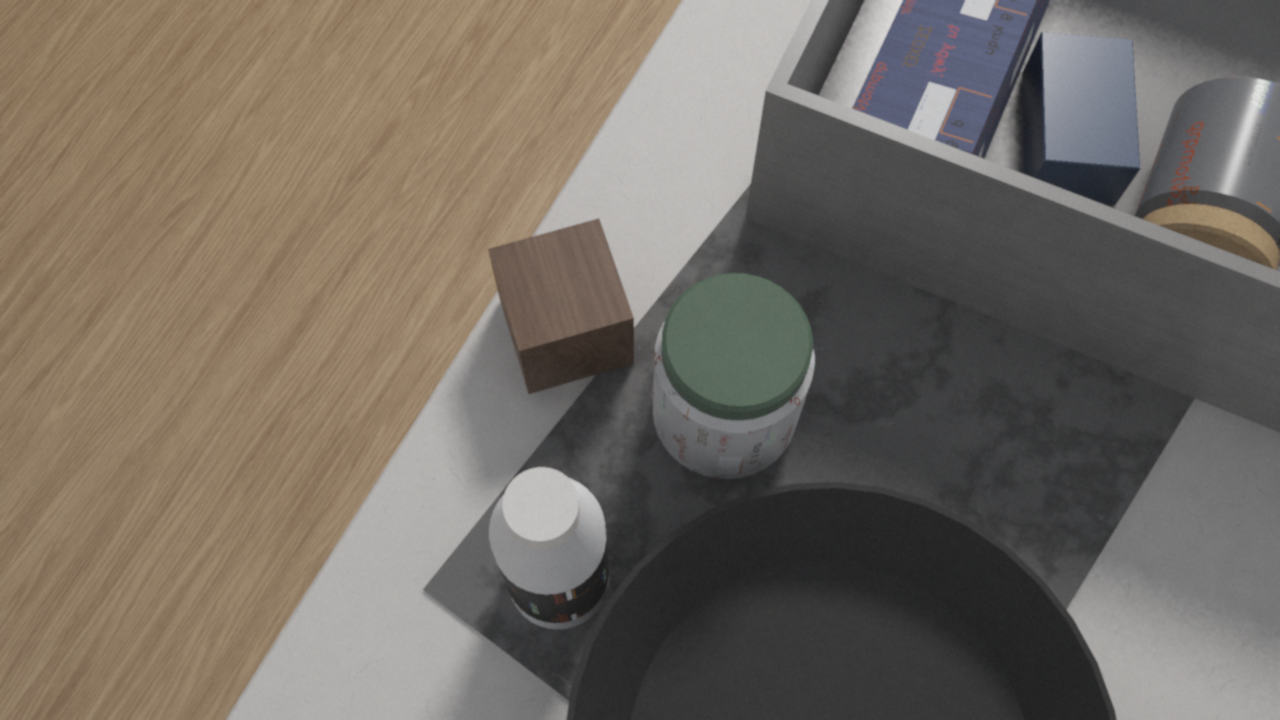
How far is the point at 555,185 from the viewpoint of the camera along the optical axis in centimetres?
165.2

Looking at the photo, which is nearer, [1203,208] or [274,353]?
[1203,208]

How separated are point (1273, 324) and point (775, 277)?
0.241 m

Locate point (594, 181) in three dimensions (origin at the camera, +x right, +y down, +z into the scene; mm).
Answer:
(-25, -99, 713)

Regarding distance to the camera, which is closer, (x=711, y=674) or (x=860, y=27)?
(x=711, y=674)

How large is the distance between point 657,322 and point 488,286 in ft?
3.093

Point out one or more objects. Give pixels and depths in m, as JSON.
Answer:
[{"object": "bottle", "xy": [551, 548], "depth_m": 0.516}]

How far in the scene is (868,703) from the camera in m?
0.598

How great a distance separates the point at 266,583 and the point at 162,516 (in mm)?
150

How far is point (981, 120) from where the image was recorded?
2.071ft

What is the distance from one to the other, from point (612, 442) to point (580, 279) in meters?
0.087

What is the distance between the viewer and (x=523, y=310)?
2.025 ft

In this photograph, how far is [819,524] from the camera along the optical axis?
0.610m

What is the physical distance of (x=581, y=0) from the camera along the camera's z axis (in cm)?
176.5

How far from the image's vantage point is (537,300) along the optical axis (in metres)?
0.619

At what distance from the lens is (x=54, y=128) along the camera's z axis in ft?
5.524

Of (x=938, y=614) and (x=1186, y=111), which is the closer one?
(x=938, y=614)

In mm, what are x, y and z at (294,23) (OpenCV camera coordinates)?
(-470, -458, 1749)
